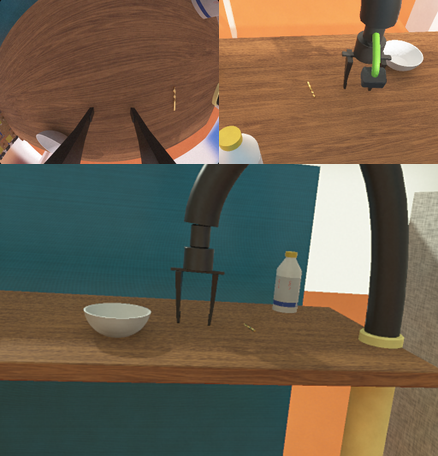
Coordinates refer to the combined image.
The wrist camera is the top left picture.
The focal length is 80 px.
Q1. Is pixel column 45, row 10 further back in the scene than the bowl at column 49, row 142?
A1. No

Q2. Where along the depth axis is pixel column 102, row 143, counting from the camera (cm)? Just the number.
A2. 16.7

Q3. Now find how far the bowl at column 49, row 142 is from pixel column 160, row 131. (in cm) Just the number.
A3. 30.6

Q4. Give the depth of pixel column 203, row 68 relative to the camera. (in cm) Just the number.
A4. 10.5

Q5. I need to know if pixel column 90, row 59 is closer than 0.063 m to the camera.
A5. No

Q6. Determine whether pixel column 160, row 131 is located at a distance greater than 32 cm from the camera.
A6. No

